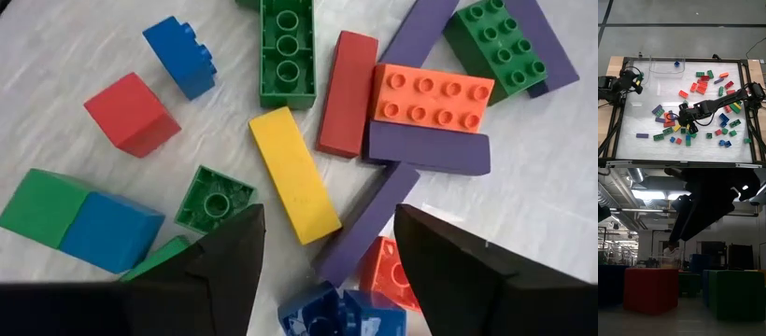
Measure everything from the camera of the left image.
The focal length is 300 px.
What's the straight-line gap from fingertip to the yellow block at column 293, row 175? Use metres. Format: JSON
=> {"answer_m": 0.064}
